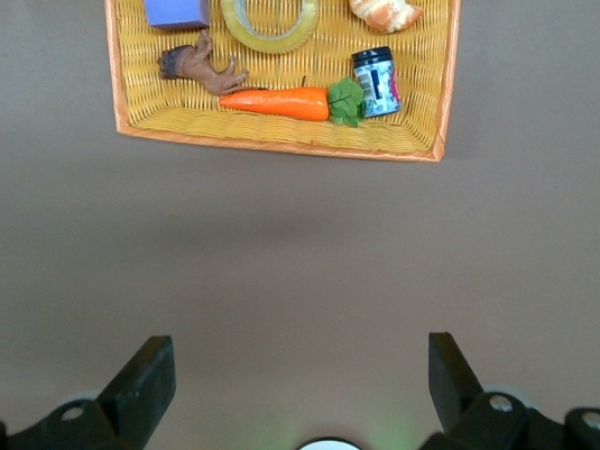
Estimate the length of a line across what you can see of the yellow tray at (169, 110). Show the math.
Physical span: about 39.4 cm
Edge pixels: (108, 36), (457, 36)
Span in the image = 457 - 108 = 349 px
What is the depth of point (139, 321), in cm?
63.6
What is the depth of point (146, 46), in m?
0.533
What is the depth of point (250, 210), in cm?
59.7
